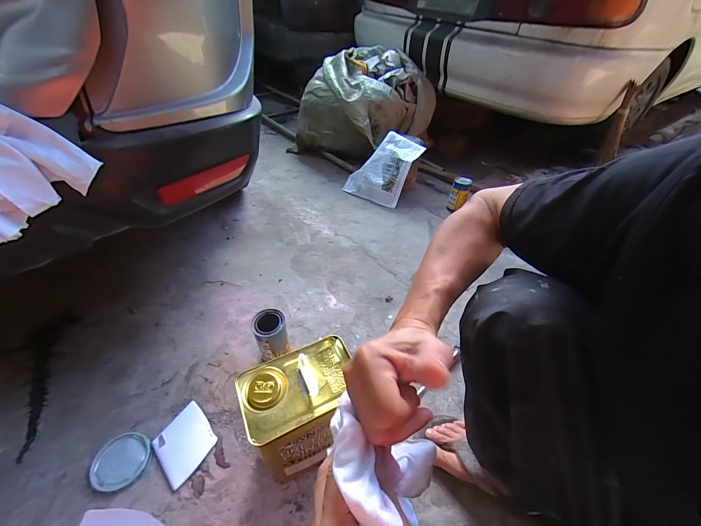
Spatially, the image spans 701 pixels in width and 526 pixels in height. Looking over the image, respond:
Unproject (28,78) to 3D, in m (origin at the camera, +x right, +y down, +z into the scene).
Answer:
(-0.394, -0.225, 0.362)

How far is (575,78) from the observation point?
1.24m

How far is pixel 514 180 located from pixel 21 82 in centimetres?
174.5

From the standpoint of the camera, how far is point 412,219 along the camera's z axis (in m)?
1.20

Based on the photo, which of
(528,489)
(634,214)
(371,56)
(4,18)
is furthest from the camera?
(371,56)

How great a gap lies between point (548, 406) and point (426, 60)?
188.2cm

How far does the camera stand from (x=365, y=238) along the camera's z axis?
1.10 metres

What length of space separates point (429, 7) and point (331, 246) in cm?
147.3

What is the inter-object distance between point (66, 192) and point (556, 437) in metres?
0.63

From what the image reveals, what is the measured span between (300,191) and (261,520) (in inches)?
44.47

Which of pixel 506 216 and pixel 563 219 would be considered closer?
pixel 563 219

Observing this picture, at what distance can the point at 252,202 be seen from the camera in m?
1.23

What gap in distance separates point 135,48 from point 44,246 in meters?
0.36

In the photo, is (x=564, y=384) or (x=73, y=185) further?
(x=73, y=185)

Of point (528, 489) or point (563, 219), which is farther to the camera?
point (528, 489)

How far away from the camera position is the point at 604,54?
118.3cm

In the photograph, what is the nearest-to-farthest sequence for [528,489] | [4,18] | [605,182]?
[605,182], [528,489], [4,18]

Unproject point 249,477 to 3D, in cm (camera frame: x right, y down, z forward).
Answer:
(-18.6, 39.4, 54.7)

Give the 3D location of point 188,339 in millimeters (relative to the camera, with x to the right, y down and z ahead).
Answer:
(-407, 191, 747)

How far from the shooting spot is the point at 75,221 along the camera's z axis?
42.5 centimetres

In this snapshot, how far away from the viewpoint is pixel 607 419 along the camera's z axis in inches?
10.20

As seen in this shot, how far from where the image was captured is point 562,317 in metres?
0.27

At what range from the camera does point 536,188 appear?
0.33m
